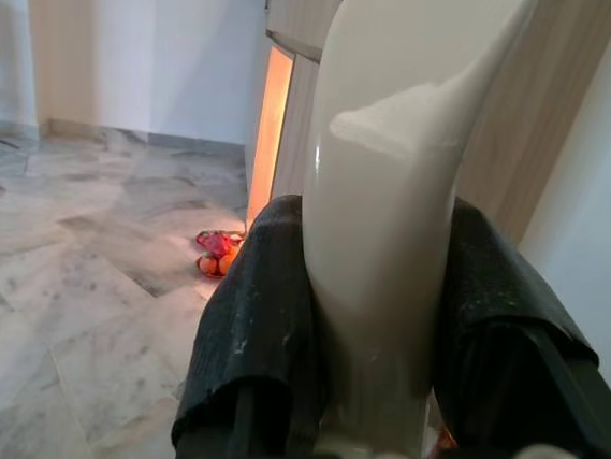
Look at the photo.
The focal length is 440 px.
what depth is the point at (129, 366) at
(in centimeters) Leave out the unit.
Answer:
105.7
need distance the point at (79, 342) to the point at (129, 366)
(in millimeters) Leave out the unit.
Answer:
152
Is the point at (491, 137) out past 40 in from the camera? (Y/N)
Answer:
N
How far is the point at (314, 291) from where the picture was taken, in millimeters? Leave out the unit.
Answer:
67
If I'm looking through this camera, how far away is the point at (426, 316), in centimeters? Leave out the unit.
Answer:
6.3
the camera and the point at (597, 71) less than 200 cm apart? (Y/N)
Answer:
Y
